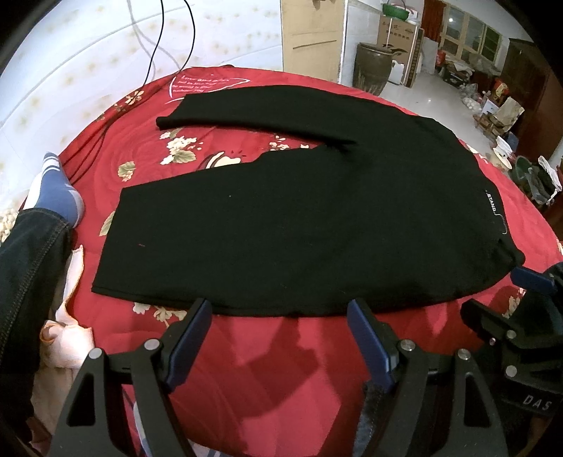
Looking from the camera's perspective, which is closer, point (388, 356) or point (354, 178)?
point (388, 356)

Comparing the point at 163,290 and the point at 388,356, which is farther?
the point at 163,290

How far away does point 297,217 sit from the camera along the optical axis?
0.748 ft

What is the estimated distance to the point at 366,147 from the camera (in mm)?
253

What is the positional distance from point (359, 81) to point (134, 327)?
2253mm

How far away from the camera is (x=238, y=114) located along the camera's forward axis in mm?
309

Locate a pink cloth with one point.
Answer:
(66, 333)

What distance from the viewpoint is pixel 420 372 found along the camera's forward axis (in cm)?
5.4

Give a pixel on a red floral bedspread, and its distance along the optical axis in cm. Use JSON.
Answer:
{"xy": [282, 368], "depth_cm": 16.6}

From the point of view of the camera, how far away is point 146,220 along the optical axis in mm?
237

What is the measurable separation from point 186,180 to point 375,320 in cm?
26.8

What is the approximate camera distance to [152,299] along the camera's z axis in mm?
193

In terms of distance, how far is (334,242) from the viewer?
0.697 feet

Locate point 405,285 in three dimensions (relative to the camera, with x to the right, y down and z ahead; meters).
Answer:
(0.127, 0.044, 0.186)

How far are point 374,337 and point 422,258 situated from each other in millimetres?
166

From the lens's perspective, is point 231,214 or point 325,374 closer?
point 325,374

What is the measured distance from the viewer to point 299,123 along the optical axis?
0.279 metres

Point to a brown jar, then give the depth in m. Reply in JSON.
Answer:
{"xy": [373, 66], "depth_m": 1.282}

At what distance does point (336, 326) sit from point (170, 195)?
0.247 metres

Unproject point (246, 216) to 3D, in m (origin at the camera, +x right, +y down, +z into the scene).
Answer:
(-0.035, -0.028, 0.232)
